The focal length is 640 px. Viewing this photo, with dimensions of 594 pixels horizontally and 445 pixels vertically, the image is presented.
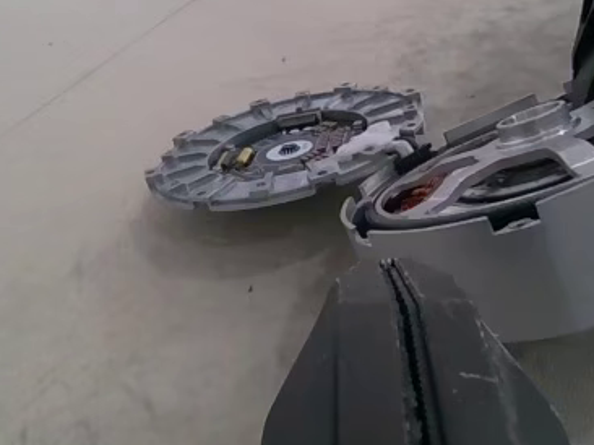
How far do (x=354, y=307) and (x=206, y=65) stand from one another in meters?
0.267

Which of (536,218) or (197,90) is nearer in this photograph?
(536,218)

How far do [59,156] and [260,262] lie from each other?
131 mm

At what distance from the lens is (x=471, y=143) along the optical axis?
0.549 feet

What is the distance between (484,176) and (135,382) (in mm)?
101

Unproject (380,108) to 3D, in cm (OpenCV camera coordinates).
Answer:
(2.8, -3.8, 21.4)

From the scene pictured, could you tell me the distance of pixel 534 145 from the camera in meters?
0.141

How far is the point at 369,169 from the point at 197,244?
60mm

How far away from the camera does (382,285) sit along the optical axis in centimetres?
8.0

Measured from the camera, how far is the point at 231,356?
0.544ft

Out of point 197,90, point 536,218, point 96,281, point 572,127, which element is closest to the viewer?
point 536,218

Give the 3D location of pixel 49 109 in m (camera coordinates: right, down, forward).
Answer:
(-0.121, -0.056, 0.321)

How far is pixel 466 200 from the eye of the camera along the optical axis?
0.124 m

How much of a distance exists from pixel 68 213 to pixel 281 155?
0.276 ft

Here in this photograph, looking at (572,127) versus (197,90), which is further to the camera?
(197,90)

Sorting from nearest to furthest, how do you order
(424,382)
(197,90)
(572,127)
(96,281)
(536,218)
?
(424,382), (536,218), (572,127), (96,281), (197,90)

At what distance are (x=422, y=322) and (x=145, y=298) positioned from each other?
0.134 meters

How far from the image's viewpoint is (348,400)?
2.51 inches

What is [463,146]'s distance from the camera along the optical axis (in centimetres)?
16.8

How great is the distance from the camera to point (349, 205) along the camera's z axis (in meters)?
0.157

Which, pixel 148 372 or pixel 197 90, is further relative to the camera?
pixel 197 90

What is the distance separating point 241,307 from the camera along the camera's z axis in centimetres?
17.8

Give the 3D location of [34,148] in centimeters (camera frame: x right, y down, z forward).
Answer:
(-11.6, -3.3, 29.0)
